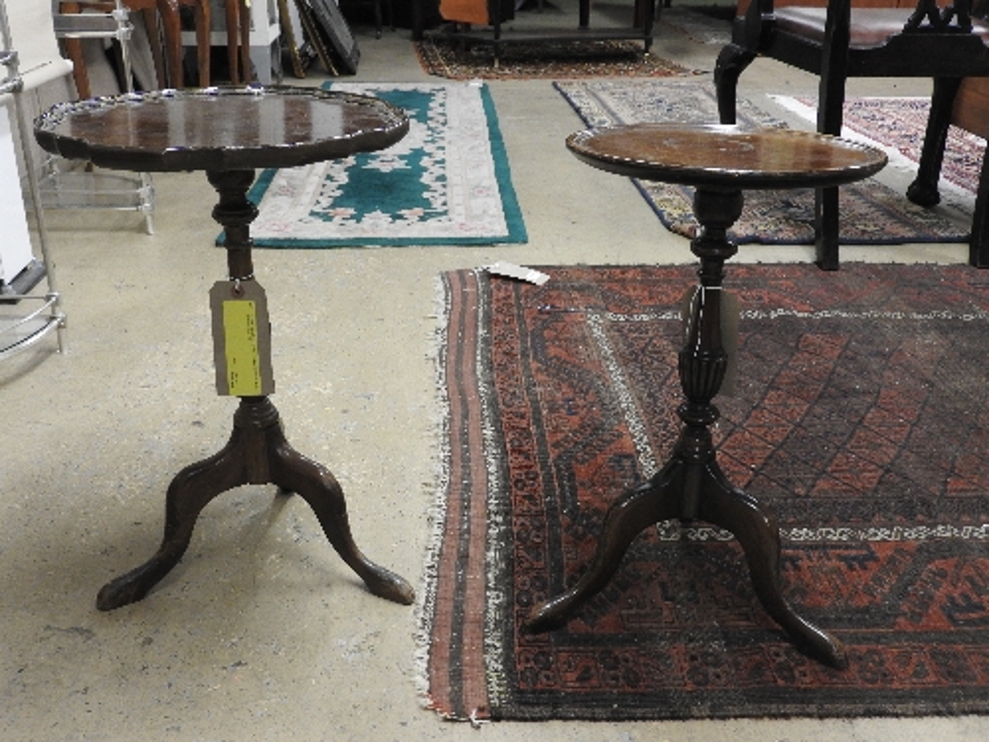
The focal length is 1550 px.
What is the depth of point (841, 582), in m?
1.708
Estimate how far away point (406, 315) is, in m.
2.427
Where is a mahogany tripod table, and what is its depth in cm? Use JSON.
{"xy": [705, 343], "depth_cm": 163.3}
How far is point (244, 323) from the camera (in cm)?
163.3
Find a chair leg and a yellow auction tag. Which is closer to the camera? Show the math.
Chair leg: at (829, 194), depth ≈ 270.3 cm
Yellow auction tag: at (242, 339), depth ≈ 164.0 cm
Comparison: 164.0 < 270.3
Answer: yellow auction tag
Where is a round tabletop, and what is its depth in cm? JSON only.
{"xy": [220, 127], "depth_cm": 157.7}
